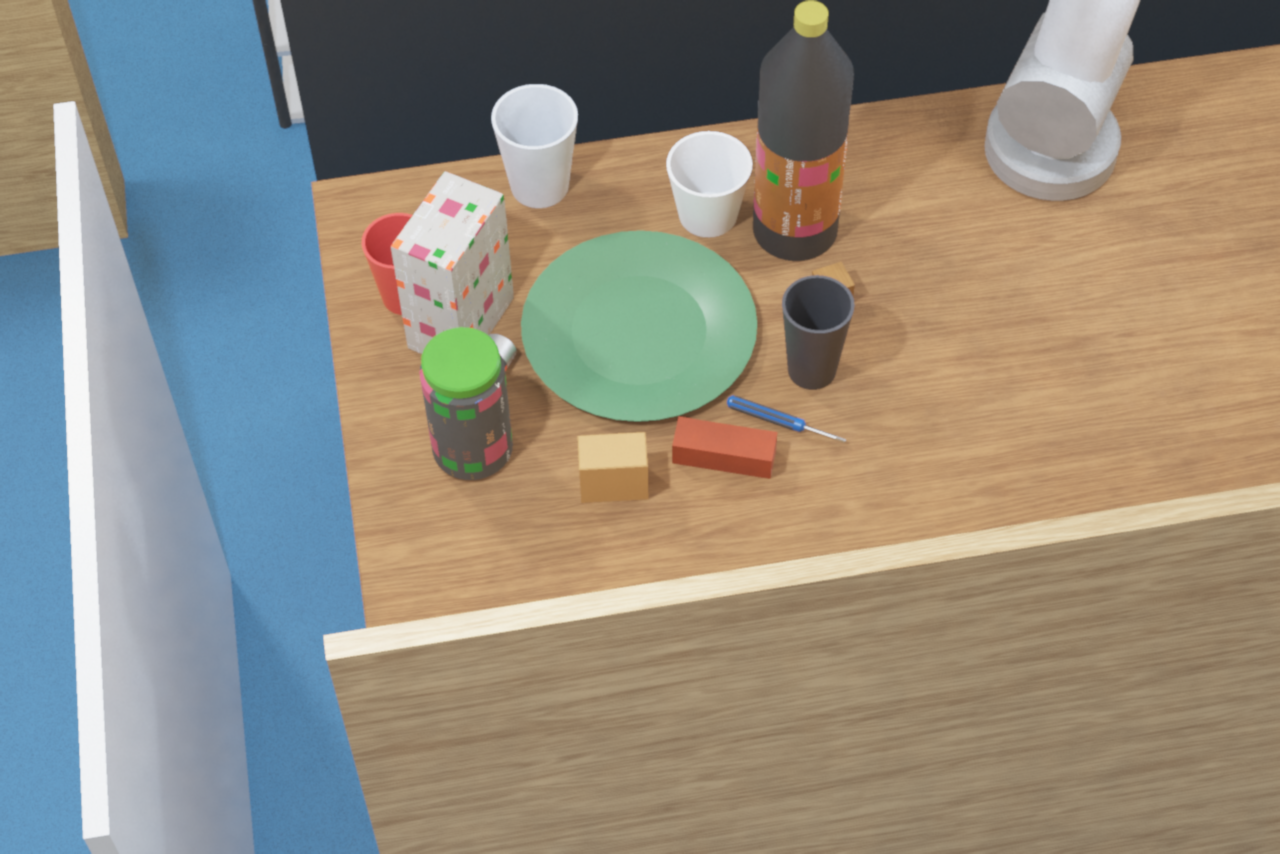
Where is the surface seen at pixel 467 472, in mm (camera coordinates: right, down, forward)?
(-163, 43, 2094)

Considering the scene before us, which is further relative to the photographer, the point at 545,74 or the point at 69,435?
the point at 545,74

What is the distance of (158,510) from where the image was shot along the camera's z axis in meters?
2.334

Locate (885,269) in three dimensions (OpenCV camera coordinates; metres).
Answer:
(0.249, -0.160, 2.247)

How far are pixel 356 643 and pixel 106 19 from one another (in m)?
2.193

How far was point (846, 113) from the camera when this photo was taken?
2.101 m

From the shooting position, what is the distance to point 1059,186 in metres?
2.271

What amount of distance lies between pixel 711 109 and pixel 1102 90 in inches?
26.42

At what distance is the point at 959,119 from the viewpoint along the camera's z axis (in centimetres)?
235.8

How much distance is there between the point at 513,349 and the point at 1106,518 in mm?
723

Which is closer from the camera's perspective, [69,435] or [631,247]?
[69,435]

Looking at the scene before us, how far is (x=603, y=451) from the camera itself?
2.057 m

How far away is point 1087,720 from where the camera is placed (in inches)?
74.84

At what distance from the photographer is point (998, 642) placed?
1.746 m

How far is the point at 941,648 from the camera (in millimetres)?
1737

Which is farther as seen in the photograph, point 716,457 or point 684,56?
point 684,56

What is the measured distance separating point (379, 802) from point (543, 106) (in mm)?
798

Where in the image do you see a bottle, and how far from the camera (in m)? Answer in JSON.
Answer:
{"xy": [801, 139], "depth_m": 2.099}
